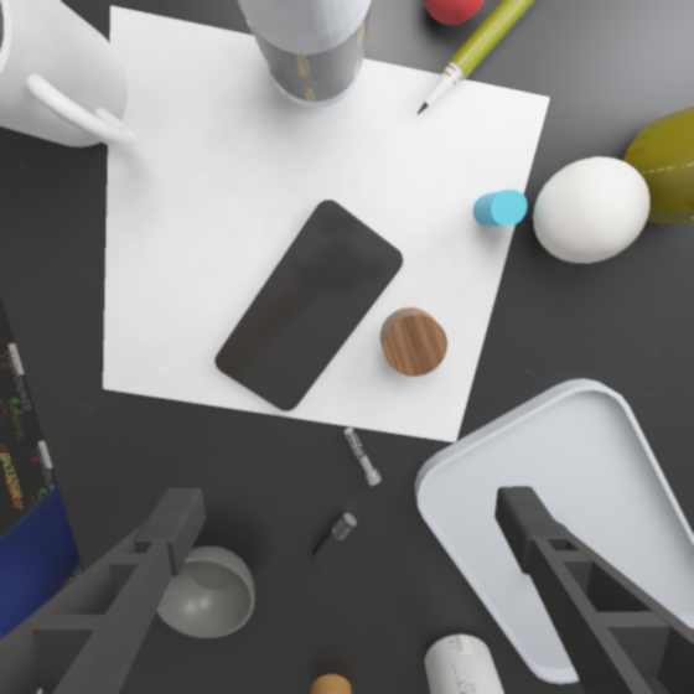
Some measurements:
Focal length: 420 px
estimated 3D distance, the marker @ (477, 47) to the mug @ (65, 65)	0.241 metres
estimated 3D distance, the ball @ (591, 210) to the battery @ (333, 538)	0.321 metres
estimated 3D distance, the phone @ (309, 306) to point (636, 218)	0.219 metres
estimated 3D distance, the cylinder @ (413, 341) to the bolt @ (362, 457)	0.115 metres
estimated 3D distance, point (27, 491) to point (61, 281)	1.434 metres
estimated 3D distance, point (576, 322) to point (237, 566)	0.346 metres
